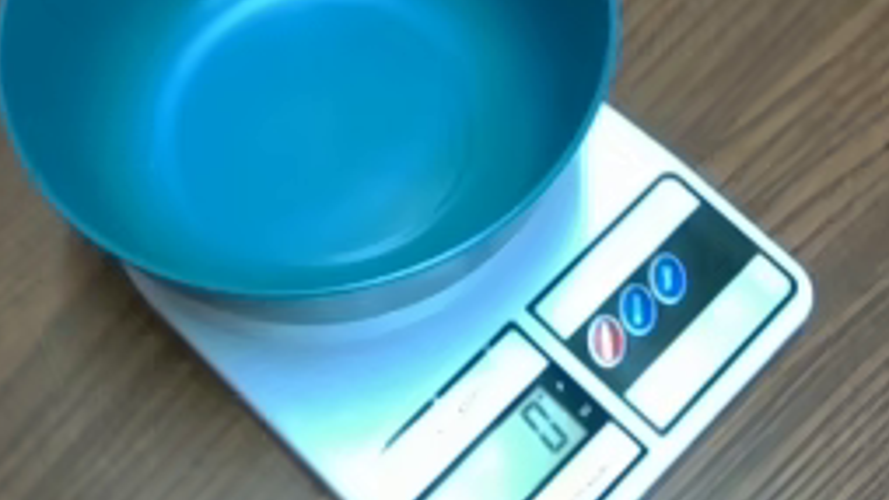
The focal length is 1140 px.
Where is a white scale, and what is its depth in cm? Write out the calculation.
Pixel: (491, 410)
Endpoints: (312, 466), (643, 134)
Size in pixels = √((643 - 312)² + (466 - 134)²) = 469 px
Actual size ≈ 15.0 cm
Depth = focal length × actual size / size in pixels = 1140 × 15.0 / 469 = 36.5 cm
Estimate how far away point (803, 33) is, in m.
0.410
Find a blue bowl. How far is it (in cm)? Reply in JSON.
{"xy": [313, 8], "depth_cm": 37.7}
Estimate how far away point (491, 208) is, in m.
0.337
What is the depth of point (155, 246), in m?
0.330
